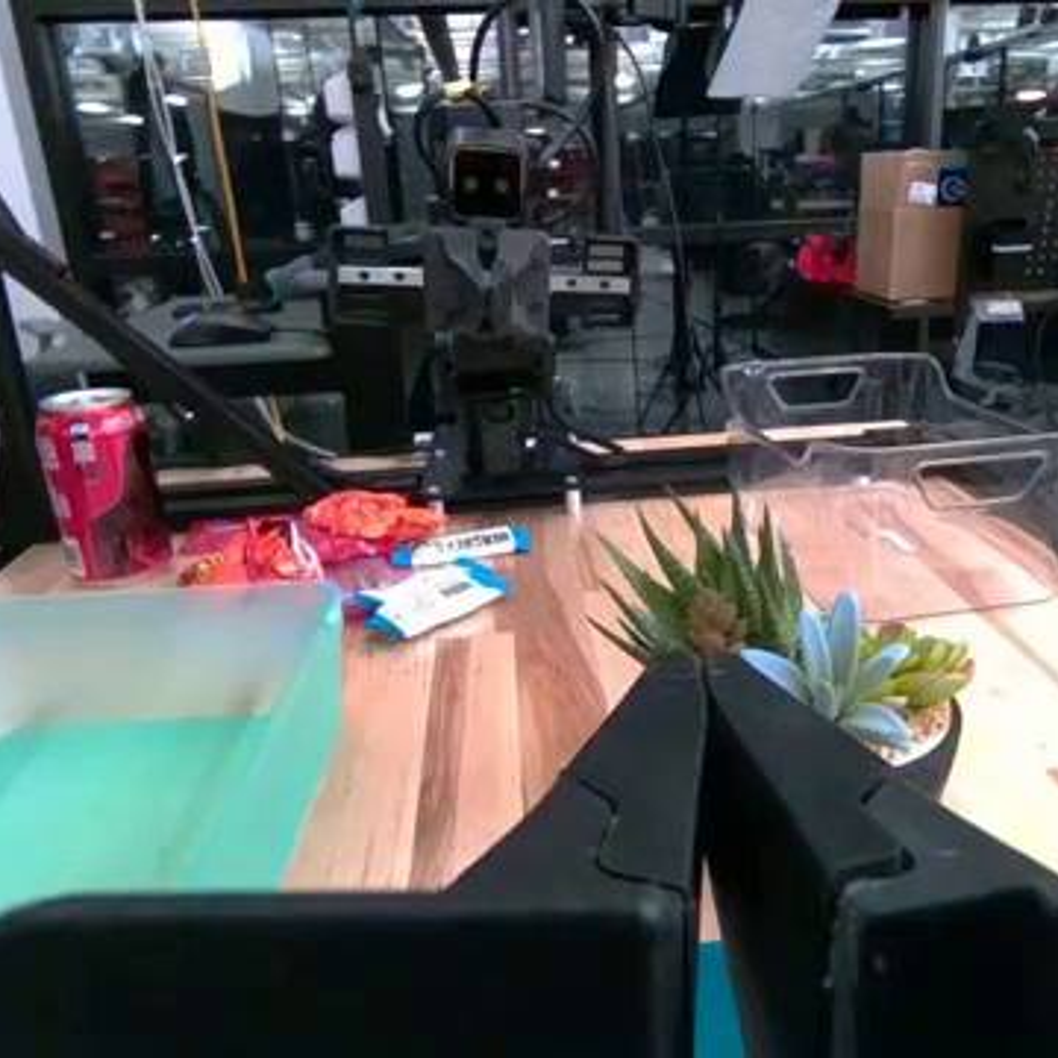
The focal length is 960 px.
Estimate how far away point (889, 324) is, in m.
2.608
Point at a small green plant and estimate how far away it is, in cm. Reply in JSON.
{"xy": [721, 606], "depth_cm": 33.7}
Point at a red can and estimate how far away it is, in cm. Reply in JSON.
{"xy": [92, 430], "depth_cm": 59.4}
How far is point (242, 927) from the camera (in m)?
0.035
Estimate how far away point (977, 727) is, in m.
0.443
